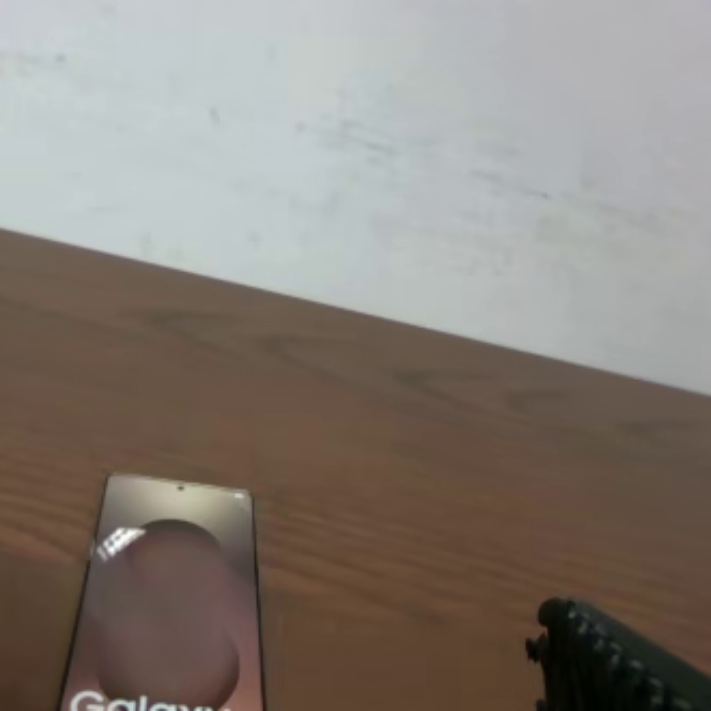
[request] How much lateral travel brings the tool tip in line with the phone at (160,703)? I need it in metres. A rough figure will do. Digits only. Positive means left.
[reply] 0.04
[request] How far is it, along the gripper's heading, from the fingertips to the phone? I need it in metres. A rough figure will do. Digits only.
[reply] 0.11
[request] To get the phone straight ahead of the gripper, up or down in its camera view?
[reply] down
